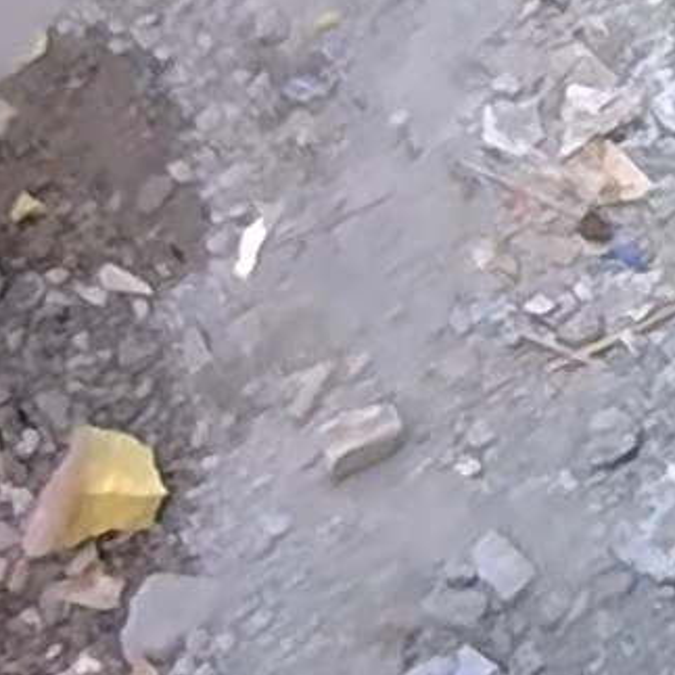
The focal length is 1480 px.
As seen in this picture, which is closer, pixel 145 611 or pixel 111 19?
pixel 145 611

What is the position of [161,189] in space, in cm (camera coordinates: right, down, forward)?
(-24.5, -20.8, 208.3)

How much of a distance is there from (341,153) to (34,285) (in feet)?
1.54

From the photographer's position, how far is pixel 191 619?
5.479 ft

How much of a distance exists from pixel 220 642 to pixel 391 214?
65.1cm

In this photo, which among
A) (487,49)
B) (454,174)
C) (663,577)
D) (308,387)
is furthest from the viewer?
(487,49)

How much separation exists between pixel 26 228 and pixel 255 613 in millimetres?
682

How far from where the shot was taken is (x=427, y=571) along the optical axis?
1.68 m

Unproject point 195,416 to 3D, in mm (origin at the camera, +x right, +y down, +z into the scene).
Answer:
(-175, 98, 1842)

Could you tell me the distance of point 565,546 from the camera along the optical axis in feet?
5.46

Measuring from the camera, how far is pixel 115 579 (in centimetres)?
170.4

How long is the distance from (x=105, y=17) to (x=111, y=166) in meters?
0.32

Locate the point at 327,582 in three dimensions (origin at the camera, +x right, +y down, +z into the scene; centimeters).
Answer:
(-1.1, 27.7, 168.6)

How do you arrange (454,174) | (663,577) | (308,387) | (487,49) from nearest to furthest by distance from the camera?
(663,577)
(308,387)
(454,174)
(487,49)

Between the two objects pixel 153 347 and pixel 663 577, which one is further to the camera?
pixel 153 347

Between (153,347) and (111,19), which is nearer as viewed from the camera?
(153,347)

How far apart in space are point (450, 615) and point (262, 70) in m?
0.96

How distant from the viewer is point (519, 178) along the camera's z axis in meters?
2.04

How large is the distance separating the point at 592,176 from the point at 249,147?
496 millimetres

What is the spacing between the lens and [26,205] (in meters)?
2.08

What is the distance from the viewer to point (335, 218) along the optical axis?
2020 mm

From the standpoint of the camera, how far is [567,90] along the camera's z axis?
7.044 feet

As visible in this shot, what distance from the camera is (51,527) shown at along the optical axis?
1721 millimetres
